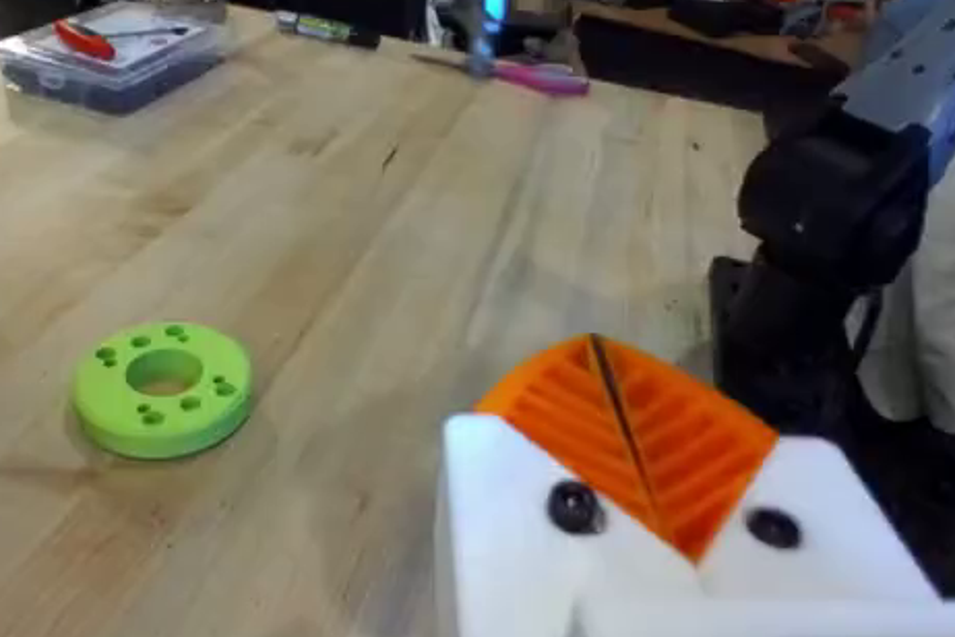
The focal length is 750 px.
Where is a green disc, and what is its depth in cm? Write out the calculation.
Position in the image: (160, 389)
Opposite edges: (73, 390), (251, 390)
Span in pixels = 251 − 73 = 178 px
True span ≈ 8.5 cm
Distance from the camera = focal length × true span ÷ span in pixels = 750 × 8.5 ÷ 178 = 35.8 cm
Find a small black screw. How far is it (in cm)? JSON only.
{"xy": [573, 501], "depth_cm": 11.6}
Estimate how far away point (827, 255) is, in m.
0.373
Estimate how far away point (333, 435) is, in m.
0.389
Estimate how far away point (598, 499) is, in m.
0.116
